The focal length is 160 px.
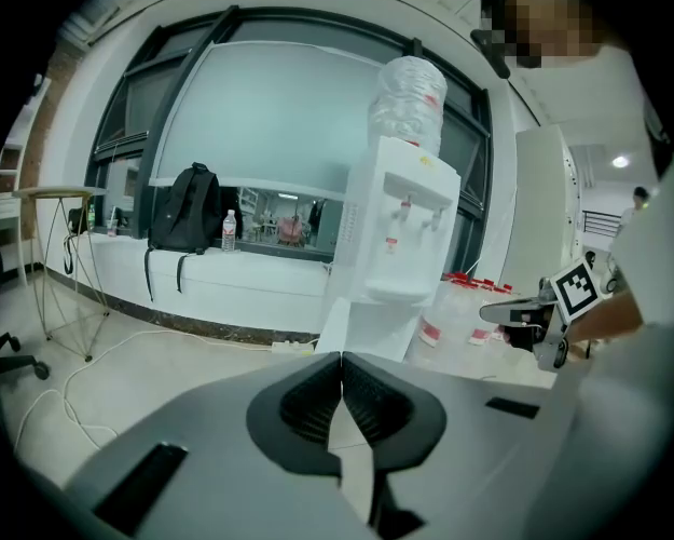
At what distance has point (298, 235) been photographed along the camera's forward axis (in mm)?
1001

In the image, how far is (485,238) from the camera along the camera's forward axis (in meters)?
1.097

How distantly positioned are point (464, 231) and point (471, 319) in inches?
42.98

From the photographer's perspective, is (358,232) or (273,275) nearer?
(358,232)

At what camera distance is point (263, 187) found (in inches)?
33.79

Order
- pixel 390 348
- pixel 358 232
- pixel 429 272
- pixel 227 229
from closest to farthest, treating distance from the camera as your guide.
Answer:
1. pixel 358 232
2. pixel 429 272
3. pixel 390 348
4. pixel 227 229

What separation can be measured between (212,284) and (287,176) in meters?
0.716

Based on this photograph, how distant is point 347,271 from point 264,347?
55.6cm

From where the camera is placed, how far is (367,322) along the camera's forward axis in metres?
0.482

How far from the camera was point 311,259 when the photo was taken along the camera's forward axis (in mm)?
945

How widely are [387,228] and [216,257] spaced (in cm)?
74.4

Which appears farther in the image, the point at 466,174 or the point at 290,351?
the point at 466,174

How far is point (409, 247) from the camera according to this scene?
45.0cm

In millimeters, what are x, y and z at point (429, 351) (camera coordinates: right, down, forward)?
(444, 392, 674)

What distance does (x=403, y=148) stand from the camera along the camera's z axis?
13.47 inches

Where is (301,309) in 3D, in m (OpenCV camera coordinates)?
(-0.156, 0.173, 0.697)

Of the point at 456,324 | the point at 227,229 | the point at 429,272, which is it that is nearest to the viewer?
the point at 429,272

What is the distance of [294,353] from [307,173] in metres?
0.981

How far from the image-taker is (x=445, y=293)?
2.166 feet

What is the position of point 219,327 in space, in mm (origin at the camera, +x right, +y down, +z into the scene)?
(-541, 267, 636)

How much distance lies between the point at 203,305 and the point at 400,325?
816 mm

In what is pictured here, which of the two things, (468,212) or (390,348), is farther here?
(468,212)

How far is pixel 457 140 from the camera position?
1015 millimetres
